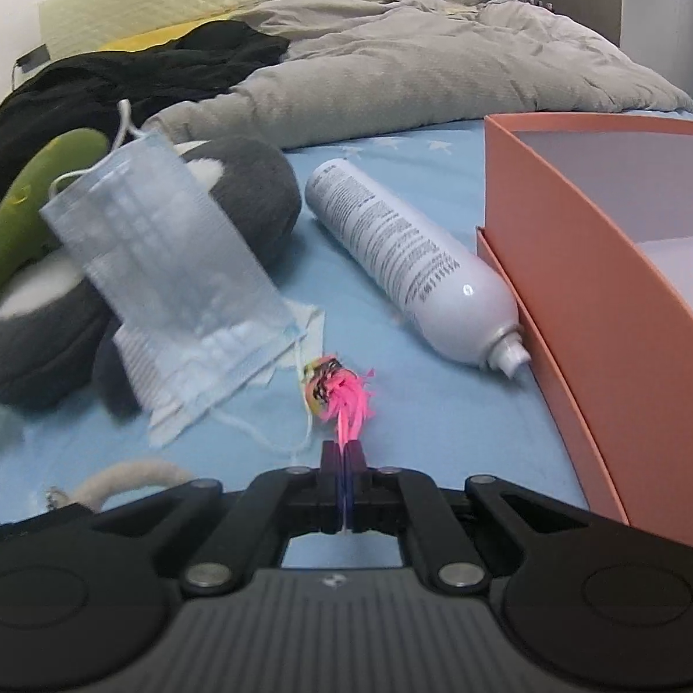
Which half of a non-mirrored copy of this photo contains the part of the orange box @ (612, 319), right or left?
Right.
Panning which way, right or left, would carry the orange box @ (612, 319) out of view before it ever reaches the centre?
Left.
